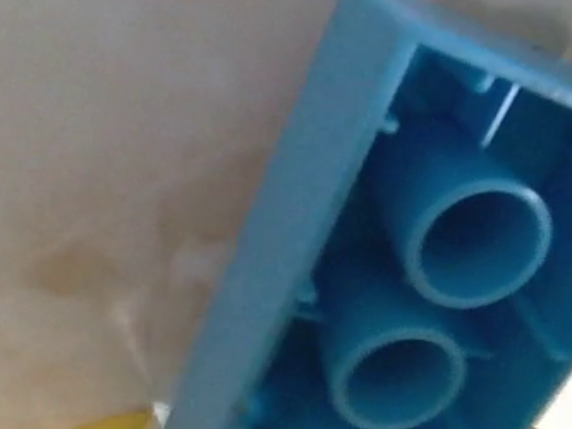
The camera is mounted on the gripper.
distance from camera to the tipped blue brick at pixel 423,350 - 7.1 cm.
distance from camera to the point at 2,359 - 8.4 cm.
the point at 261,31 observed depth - 6.8 cm.
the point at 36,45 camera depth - 6.6 cm.
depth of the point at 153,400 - 9.0 cm.
